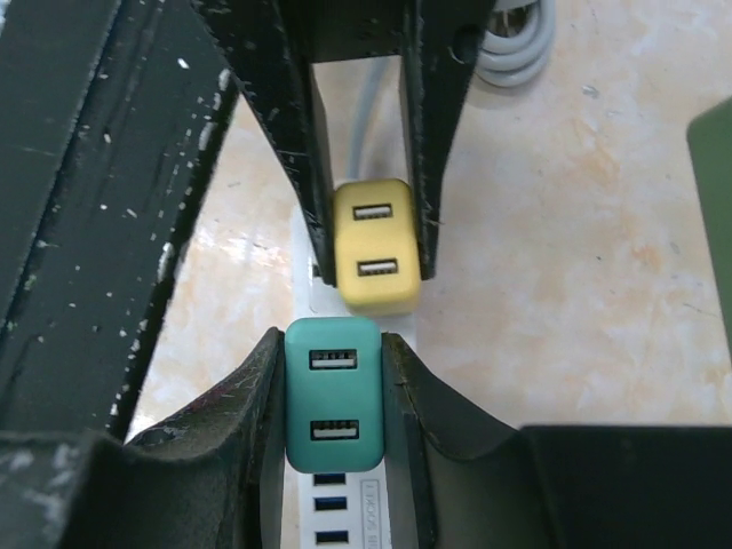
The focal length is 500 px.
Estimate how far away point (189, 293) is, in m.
0.229
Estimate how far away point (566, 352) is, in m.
0.224
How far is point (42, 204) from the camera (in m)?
0.229
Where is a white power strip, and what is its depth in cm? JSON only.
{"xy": [336, 524], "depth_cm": 20.6}
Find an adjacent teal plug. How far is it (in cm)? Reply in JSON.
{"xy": [332, 429], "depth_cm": 12.6}
